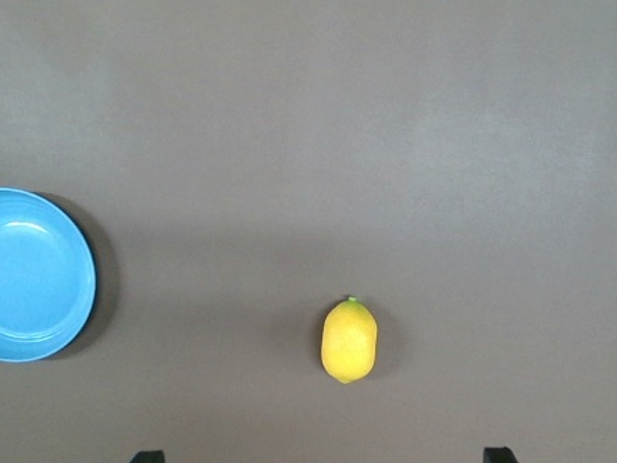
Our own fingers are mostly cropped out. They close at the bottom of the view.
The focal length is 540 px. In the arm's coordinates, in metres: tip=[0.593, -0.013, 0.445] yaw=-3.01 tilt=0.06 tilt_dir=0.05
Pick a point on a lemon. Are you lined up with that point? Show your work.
Lemon: pixel (350, 327)
Going straight down, the gripper lands at: (370, 269)
Gap right in the image ≈ -0.019 m
Gap up in the image ≈ -0.054 m
Image right, in the arm's axes = (cos(yaw), sin(yaw)) = (cos(-3.01), sin(-3.01)) = (-0.991, -0.131)
Image up, in the arm's axes = (-sin(yaw), cos(yaw)) = (0.131, -0.991)
Move = gap right · image right + gap up · image up = -0.019 · (-0.991, -0.131) + (-0.054) · (0.131, -0.991) = (0.012, 0.056) m
Target = tip + move = (0.593, -0.013) + (0.012, 0.056) = (0.605, 0.043) m
Distance to move = √(0.012² + 0.056²) = 0.057 m
Lined up (within 0.02 m)? 0.057 ≥ 0.02, so no
